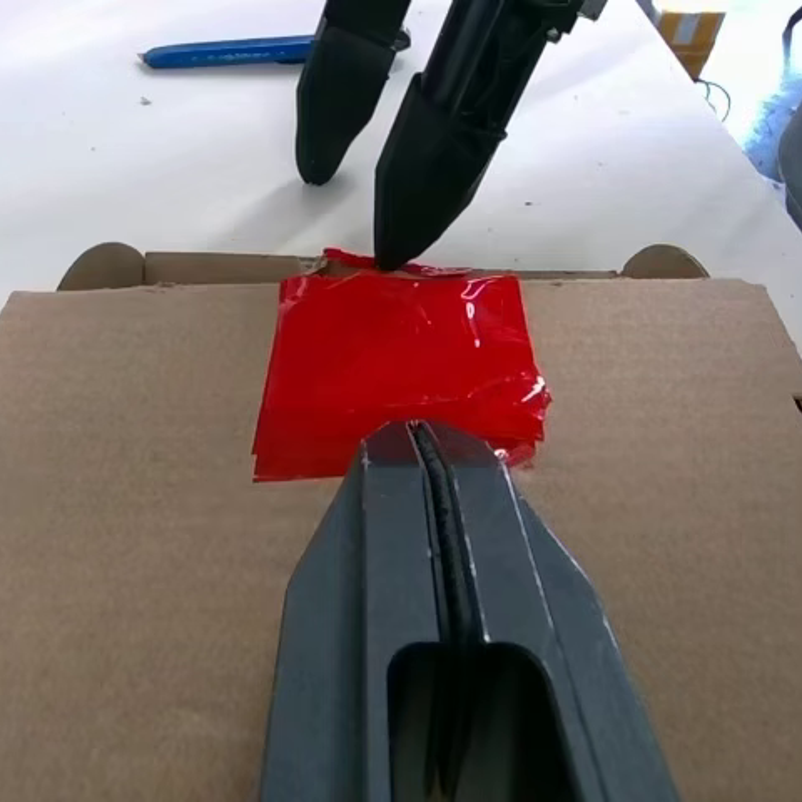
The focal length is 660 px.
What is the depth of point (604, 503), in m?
0.103
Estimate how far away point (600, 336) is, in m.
0.121
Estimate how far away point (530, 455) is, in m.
0.108
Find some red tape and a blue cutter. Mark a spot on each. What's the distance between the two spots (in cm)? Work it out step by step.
Red tape: pixel (393, 343), depth ≈ 11.6 cm
Blue cutter: pixel (271, 50), depth ≈ 32.2 cm
Offset across the image ≈ 17.3 cm
Depth offset = 32.2 - 11.6 = 20.6 cm
Total distance = sqrt(offset across the image^2 + depth offset^2) = sqrt(17.3^2 + 20.6^2) = 26.9 cm
